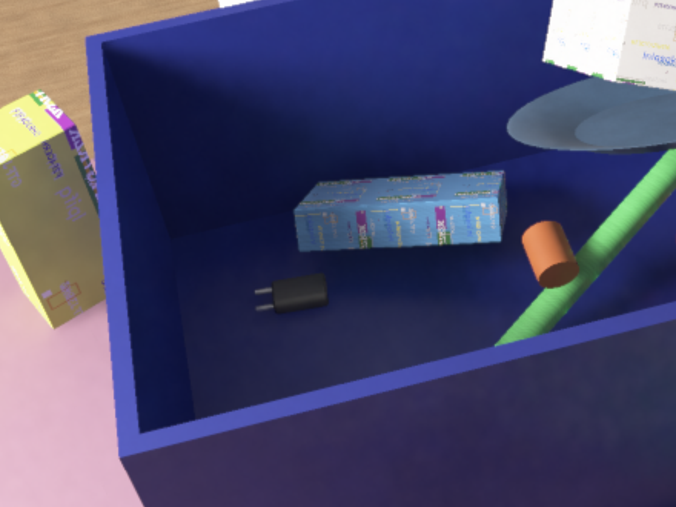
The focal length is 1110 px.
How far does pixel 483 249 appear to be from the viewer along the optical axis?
3.151 feet

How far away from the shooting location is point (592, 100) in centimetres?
85.9

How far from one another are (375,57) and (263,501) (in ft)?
1.373

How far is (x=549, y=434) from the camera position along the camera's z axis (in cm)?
66.3

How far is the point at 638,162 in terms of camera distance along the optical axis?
1.010m

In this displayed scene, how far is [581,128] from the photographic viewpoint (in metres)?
0.816

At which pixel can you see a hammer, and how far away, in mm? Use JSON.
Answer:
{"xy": [630, 222], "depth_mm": 857}

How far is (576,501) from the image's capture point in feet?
2.386

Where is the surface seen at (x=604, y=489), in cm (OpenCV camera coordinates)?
(17.7, 15.6, 72.4)

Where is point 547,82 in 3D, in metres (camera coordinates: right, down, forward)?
(0.185, -0.151, 0.978)

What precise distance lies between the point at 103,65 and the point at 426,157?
31.0 cm

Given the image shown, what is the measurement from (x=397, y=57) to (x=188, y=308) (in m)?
0.277

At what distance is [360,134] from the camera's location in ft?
3.209

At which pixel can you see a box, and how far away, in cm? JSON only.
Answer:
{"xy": [664, 29], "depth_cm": 67.5}

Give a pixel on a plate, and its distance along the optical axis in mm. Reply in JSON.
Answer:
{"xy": [656, 112], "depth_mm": 806}

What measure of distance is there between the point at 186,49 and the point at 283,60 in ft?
0.258

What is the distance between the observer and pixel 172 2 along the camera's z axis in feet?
8.511
